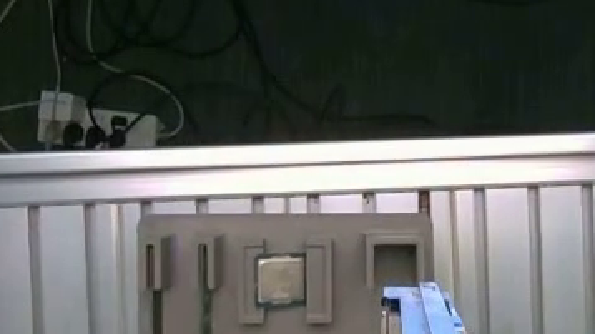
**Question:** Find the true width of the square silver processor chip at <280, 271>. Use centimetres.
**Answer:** I'd estimate 3.3 centimetres.

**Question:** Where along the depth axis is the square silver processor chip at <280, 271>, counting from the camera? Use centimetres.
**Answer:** Close to 45.4 centimetres.

